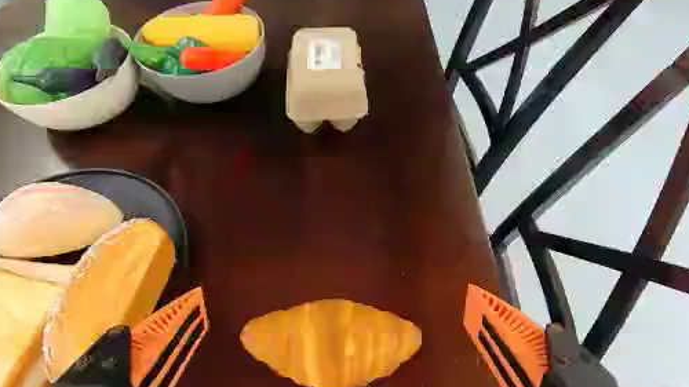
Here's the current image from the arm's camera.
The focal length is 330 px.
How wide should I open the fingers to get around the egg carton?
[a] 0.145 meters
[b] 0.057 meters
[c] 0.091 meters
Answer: [c] 0.091 meters
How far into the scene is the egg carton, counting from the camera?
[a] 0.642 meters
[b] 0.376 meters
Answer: [b] 0.376 meters
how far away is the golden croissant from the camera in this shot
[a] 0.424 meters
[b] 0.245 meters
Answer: [b] 0.245 meters
